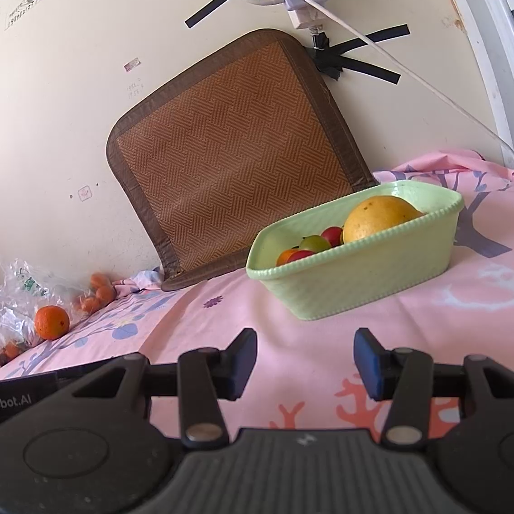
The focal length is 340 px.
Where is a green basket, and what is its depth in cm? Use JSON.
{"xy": [353, 274], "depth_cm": 23.0}
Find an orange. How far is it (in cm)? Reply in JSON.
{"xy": [51, 319], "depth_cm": 45.7}
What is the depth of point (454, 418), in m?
0.123
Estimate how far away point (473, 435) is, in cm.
5.2
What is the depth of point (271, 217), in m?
0.540
